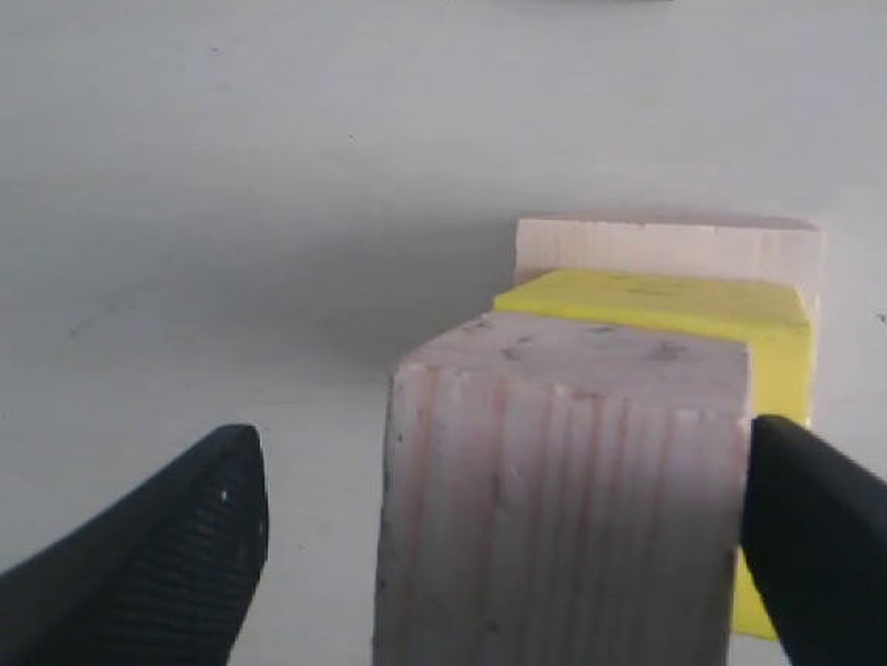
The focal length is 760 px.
Operator: How far left or right of the fingertips is the yellow cube? Tell me briefly.
Robot: Something like 2.0 inches right.
Operator: The yellow cube — how far ahead of the fingertips along the approach axis? Tell me briefly.
Robot: 1.5 inches ahead.
Operator: Does the hand have to go higher or lower in its camera image to point at the yellow cube? Answer in a sentence.
Robot: Nudge it up.
